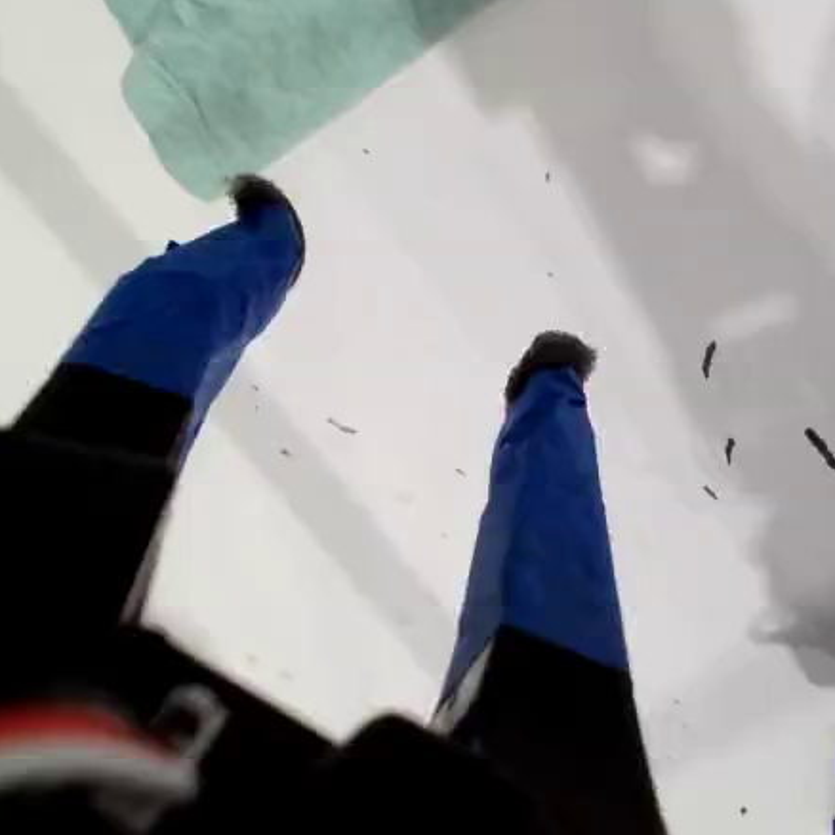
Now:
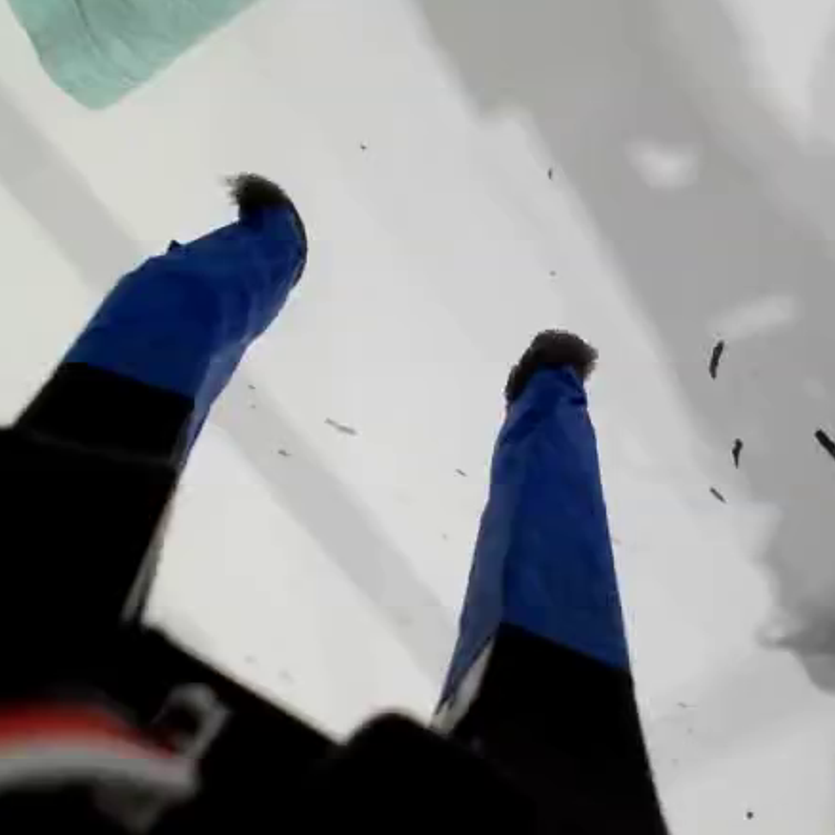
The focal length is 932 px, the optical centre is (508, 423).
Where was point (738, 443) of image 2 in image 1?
[731, 441]
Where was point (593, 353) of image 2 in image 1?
[593, 354]
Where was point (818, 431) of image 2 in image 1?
[808, 429]
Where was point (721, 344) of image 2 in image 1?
[713, 344]
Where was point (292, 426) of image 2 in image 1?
[294, 425]
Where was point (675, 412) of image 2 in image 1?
[671, 412]
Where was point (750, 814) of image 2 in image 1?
[743, 810]
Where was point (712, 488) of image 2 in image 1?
[705, 486]
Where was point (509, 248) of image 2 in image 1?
[510, 251]
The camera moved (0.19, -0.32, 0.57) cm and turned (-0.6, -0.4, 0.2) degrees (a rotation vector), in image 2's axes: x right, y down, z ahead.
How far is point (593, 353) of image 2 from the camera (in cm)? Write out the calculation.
In image 1: (593, 354)
Lens distortion: small
With the camera's turn undone = (593, 354) rotated by (0.6, 0.4, -0.2) degrees = (599, 344)
Shift in y = 344 - 353 = -9 px, too small to triangulate
Depth by eye ≈ 25.6 cm
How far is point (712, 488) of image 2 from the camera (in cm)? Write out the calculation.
In image 1: (705, 486)
Lens distortion: small
With the camera's turn undone = (705, 486) rotated by (0.6, 0.4, -0.2) degrees = (712, 476)
Shift in y = 476 - 488 = -12 px
Pixels from centre = 476 - 423 = 53 px
Depth = (focal length × move down - pixels from centre × move ahead) / shift = (932 × (-0.32) - 53 × 0.57) / (-12) = (-298.24 - 30.21) / (-12) = -328.45 / (-12) = 27.4 cm
